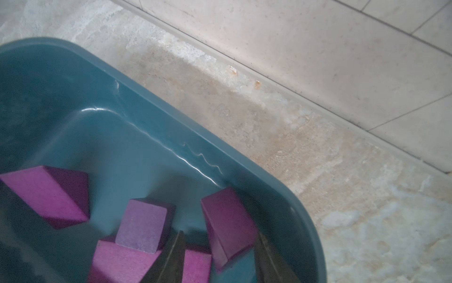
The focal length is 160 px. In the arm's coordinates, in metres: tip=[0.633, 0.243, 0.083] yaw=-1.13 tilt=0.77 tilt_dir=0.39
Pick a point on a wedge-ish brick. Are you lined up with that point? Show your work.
Wedge-ish brick: pixel (227, 216)
Going straight down, the gripper lands at: (219, 233)
Offset right in the image ≈ 0.006 m
Offset up in the image ≈ 0.010 m
Image right, in the arm's axes = (cos(yaw), sin(yaw)) = (cos(-1.13), sin(-1.13)) = (0.427, -0.904)
Image up, in the arm's axes = (-sin(yaw), cos(yaw)) = (0.904, 0.427)
Move = offset right * image right + offset up * image up = 0.006 * (0.427, -0.904) + 0.010 * (0.904, 0.427) = (0.012, -0.001) m
New position = tip + move = (0.633, 0.243) + (0.012, -0.001) = (0.645, 0.242) m
Length of the move = sqrt(0.012^2 + (-0.001)^2) = 0.012 m
Lined up (within 0.02 m)? 0.012 < 0.02, so yes
